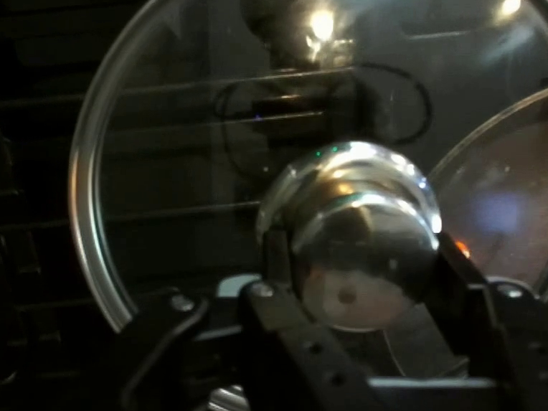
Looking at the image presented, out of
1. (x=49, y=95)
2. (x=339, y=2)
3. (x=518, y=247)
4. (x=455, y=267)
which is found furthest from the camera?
(x=49, y=95)

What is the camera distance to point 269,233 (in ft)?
0.524

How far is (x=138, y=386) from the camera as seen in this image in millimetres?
91

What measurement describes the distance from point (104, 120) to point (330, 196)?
0.268ft

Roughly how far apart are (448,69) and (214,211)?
3.98 inches

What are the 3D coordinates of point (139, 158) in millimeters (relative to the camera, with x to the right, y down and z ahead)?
(-49, -17, 191)

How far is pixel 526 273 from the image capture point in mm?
214

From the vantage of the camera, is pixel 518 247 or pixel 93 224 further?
pixel 518 247

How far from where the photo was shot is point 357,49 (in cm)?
18.6

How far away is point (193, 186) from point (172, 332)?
0.102 m

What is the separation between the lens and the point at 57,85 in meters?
0.276

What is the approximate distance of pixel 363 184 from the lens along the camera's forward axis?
15.5cm

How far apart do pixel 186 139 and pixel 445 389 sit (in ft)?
0.427

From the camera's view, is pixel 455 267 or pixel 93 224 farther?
pixel 93 224

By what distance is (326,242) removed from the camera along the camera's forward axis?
0.488ft

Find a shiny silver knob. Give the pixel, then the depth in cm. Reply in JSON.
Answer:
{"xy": [368, 260], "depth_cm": 15.0}

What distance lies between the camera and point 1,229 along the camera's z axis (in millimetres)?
295

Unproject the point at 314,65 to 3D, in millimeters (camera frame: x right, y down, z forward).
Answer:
(14, -50, 187)
